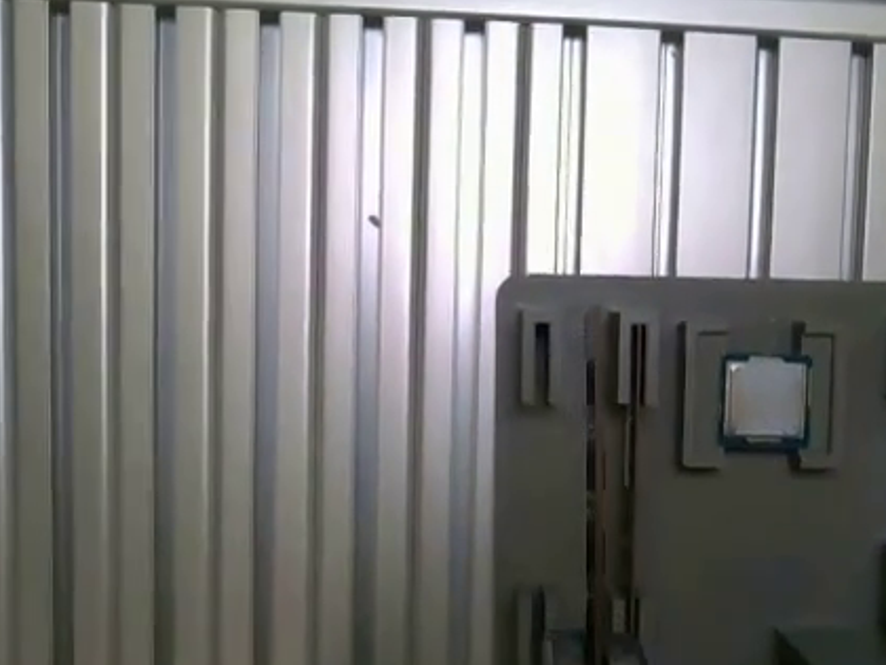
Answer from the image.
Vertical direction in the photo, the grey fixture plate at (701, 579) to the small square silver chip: up.
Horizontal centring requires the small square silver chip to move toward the left.
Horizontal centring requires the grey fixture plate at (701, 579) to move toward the left.
